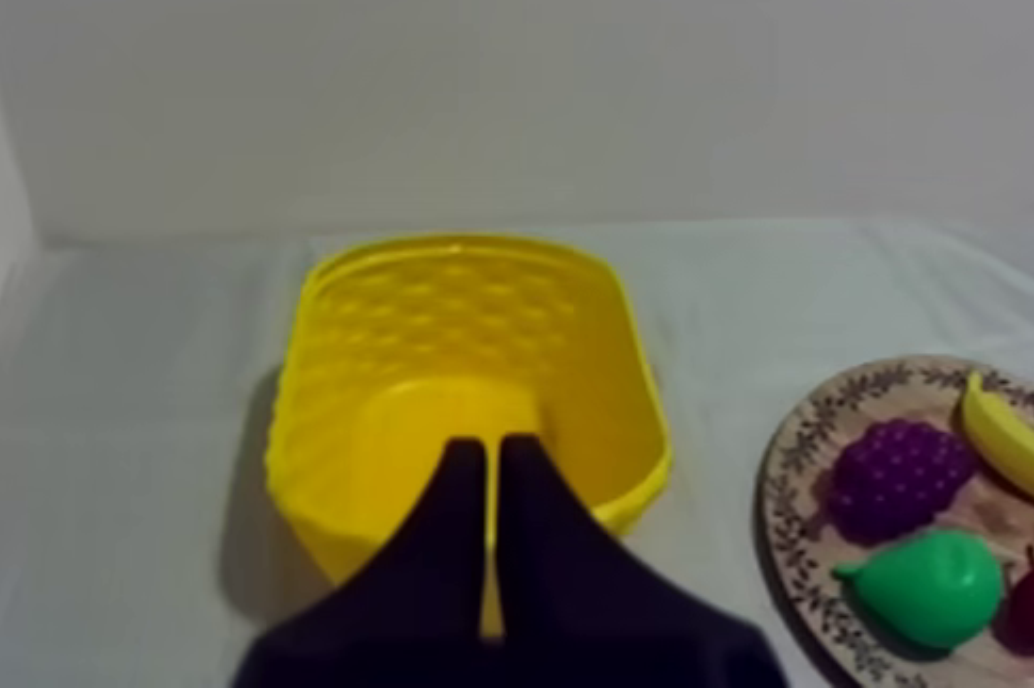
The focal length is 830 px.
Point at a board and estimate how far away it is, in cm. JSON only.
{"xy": [792, 505], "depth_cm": 47.4}
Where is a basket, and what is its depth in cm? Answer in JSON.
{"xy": [459, 254], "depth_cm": 52.6}
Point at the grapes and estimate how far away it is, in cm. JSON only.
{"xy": [898, 471], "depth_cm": 43.8}
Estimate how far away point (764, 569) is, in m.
0.451
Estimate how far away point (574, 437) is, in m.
0.517
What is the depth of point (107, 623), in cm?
41.2
